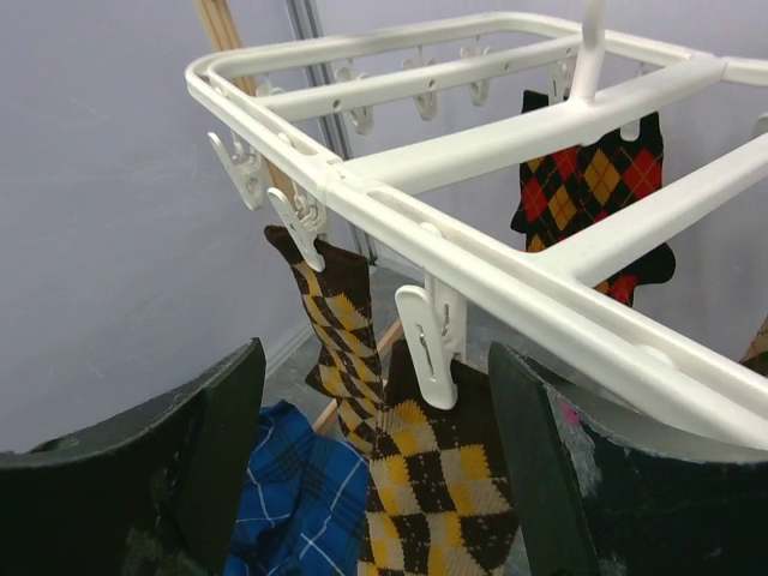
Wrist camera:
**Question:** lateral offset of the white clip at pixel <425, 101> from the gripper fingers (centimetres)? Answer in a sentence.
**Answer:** Seen from the wrist camera, the white clip at pixel <425, 101> is offset from the fingertips by 3.2 cm to the right.

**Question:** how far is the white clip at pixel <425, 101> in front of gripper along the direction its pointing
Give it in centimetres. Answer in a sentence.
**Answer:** The forward offset of the white clip at pixel <425, 101> from the gripper's fingertips along the approach axis is 21.7 cm.

